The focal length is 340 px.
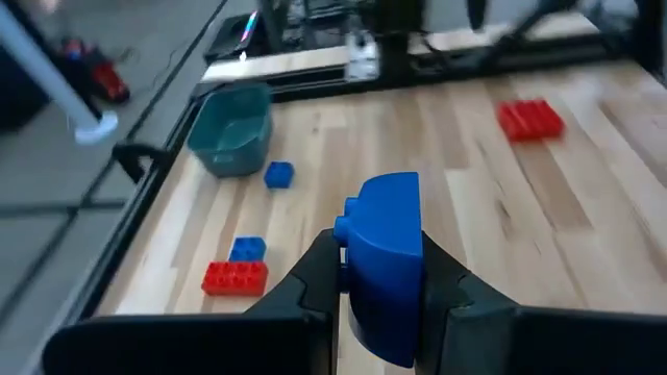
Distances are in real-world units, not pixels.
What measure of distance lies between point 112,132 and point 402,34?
7.803 feet

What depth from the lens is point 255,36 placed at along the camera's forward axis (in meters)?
1.664

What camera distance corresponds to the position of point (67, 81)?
2065 mm

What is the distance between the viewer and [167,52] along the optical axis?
9.855 feet

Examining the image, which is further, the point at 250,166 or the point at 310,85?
the point at 310,85

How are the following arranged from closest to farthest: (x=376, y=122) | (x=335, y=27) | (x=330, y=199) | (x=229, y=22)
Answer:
(x=330, y=199)
(x=376, y=122)
(x=229, y=22)
(x=335, y=27)

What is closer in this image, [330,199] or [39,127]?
[330,199]

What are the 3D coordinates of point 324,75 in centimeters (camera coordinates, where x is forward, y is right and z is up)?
(61.0, -2.0, 20.8)

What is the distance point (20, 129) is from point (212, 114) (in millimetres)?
2901

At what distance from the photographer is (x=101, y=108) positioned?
250.6cm

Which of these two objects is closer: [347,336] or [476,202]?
[347,336]

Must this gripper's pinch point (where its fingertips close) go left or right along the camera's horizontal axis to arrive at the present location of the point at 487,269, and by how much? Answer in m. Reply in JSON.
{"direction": "right", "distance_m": 0.140}

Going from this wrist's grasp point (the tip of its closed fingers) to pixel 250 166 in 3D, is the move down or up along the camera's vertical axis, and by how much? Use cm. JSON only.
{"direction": "up", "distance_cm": 5.3}

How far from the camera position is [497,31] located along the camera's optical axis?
63.0 cm

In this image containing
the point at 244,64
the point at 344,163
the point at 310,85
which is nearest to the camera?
the point at 344,163

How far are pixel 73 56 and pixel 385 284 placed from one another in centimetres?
293.9

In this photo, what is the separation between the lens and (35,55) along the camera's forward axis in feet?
6.187

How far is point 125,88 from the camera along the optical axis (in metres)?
2.520

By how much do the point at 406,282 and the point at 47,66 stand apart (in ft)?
8.620

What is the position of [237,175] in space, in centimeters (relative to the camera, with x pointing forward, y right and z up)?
(48.3, -14.1, 2.1)

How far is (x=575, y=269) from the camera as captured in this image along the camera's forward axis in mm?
318

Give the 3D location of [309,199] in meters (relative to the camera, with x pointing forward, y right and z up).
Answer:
(0.434, -0.034, -0.012)

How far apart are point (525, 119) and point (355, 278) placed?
0.442 m

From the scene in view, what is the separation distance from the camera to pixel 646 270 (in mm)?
306

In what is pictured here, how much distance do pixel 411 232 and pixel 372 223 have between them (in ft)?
0.035

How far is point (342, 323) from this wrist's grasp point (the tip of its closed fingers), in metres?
0.237

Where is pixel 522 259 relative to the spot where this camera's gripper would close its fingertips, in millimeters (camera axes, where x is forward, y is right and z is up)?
(223, 176, -50)
